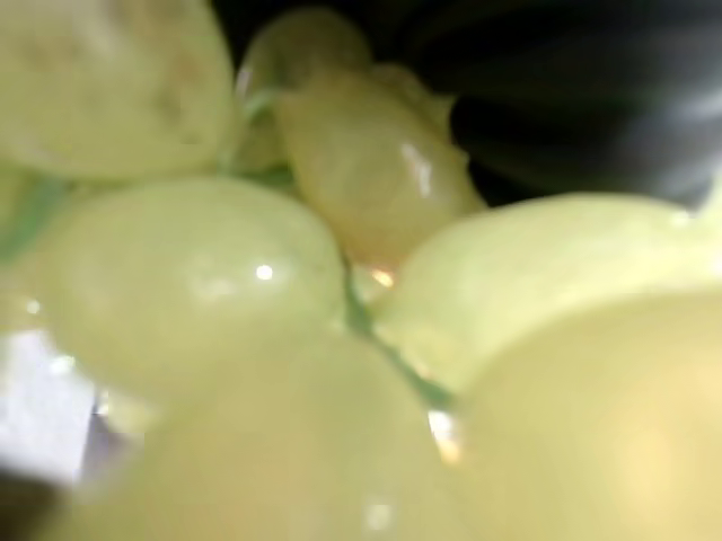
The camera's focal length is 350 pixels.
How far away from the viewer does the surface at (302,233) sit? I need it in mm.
72 mm, roughly.
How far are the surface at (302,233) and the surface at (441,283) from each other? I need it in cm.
My estimate is 3.3 cm.
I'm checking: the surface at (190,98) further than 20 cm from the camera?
Nope
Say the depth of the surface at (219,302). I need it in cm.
Its depth is about 6.9 cm.
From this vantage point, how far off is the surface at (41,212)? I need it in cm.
About 6.8 cm from the camera.
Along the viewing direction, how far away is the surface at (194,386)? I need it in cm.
6.2 cm, roughly.
